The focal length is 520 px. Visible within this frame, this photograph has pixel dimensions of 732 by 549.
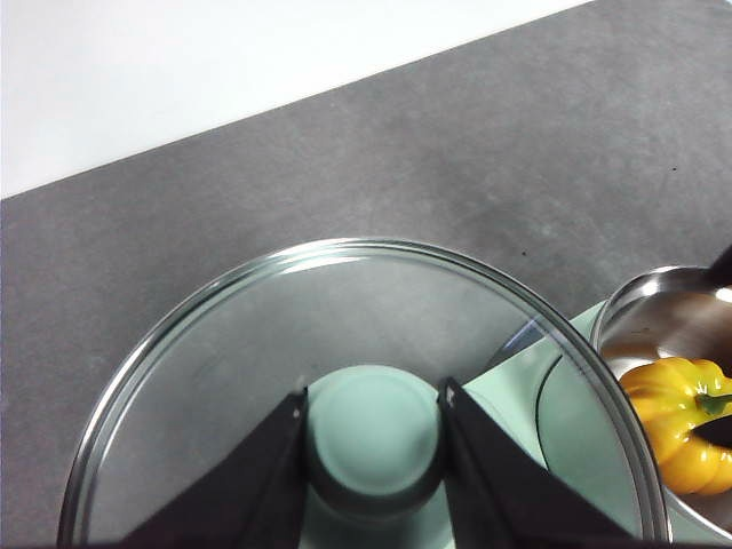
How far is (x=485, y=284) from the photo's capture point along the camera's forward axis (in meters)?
0.173

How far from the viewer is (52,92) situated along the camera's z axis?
0.417m

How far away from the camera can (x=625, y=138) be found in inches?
23.18

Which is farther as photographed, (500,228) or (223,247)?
(500,228)

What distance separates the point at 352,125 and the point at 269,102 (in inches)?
3.62

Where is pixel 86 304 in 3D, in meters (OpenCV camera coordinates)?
(-0.232, 0.024, 0.421)

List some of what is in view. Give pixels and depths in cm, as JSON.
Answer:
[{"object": "lid", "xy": [343, 343], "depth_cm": 17.8}]

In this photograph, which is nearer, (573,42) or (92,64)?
(92,64)

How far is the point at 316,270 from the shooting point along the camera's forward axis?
173 mm

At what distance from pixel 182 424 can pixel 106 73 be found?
1.285 ft

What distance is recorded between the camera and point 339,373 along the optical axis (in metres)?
0.112

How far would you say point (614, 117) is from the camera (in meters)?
0.610

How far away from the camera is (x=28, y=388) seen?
380mm

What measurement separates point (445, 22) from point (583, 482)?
601 mm

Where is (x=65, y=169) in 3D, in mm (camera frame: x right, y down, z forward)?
(-285, -97, 483)

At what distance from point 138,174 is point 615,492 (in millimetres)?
489

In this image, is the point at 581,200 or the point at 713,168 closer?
the point at 581,200

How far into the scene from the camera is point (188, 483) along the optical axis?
140 mm
